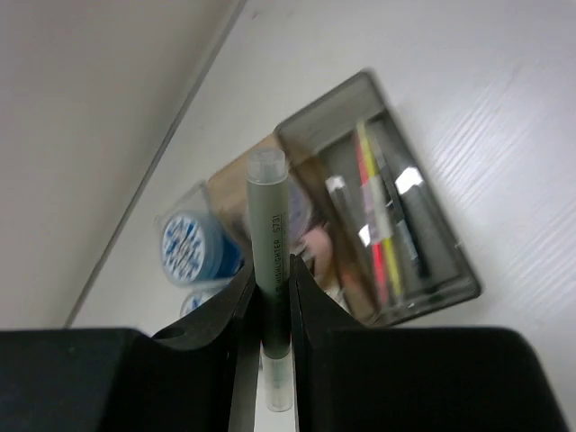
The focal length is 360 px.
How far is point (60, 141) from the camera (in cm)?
36.8
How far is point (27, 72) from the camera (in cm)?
30.9
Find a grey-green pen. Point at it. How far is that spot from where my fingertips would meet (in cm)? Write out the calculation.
Where the fingertips would meet: pixel (277, 264), depth ~ 14.9 cm
Grey-green pen: pixel (266, 184), depth ~ 9.2 cm
Forward = object depth - fingertip depth = 9.2 - 14.9 = -5.7 cm
Right of the fingertips ~ -0.1 cm
Down from the fingertips ~ -2.8 cm
Distance = sqrt(forward**2 + right**2 + down**2) = sqrt((-5.7)**2 + (-0.1)**2 + (-2.8)**2) = 6.4 cm
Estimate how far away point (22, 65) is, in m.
0.303
